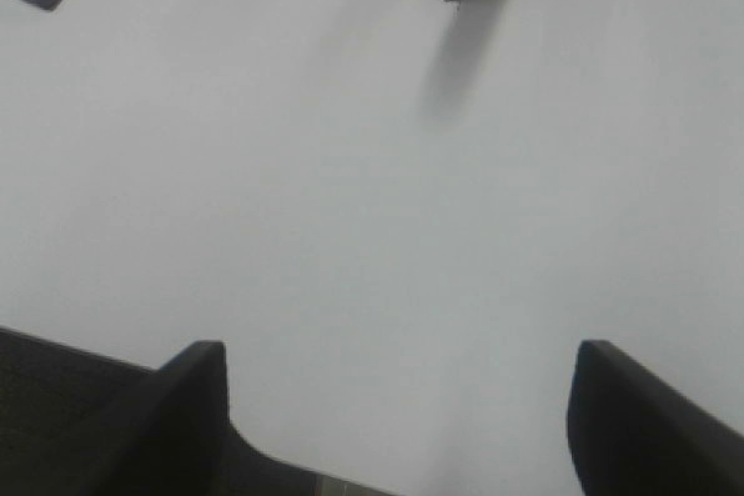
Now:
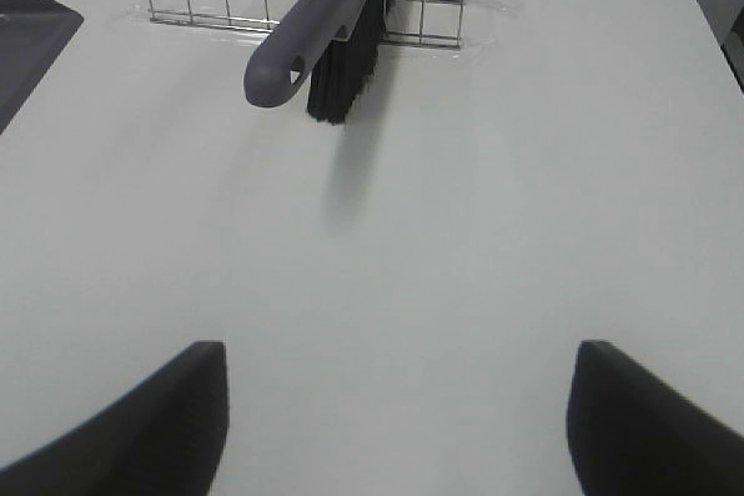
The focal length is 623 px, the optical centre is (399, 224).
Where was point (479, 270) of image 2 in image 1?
[583, 202]
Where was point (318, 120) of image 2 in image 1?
out of view
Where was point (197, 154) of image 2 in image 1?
[293, 11]
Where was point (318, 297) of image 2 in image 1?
[401, 201]
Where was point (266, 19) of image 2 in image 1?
out of view
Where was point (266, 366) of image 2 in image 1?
[336, 266]
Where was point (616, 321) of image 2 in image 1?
[727, 289]
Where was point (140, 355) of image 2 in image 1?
[211, 229]
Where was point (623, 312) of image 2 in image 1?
[738, 280]
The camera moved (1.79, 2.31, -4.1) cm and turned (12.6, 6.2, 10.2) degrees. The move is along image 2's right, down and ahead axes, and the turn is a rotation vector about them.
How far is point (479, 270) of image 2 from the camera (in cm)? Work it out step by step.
In image 1: (583, 202)
Lens distortion: small
With the camera's turn undone = (583, 202) rotated by (-12.6, -6.2, -10.2) degrees = (519, 312)
Shift in y = 312 − 270 = 42 px
Pixels from centre = 312 − 224 = 88 px
Depth = (focal length × move down − pixels from centre × move ahead) ÷ shift = (623 × 2.31 − 88 × (-4.1)) ÷ 42 = (1439.13 − (-360.8)) ÷ 42 = 1799.93 ÷ 42 = 42.9 cm
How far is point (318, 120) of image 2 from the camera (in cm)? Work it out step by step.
In image 1: out of view, so can't triangulate
Estimated depth ≈ 51.1 cm
